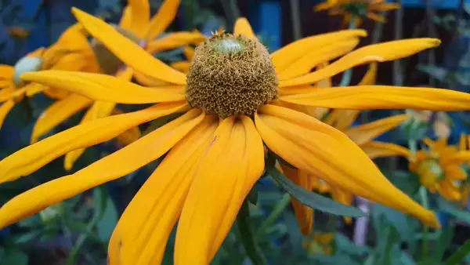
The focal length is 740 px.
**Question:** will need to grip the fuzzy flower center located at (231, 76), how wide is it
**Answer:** 0.8 in

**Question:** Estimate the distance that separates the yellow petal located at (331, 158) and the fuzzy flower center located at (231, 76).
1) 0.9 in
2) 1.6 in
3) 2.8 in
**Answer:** 2) 1.6 in

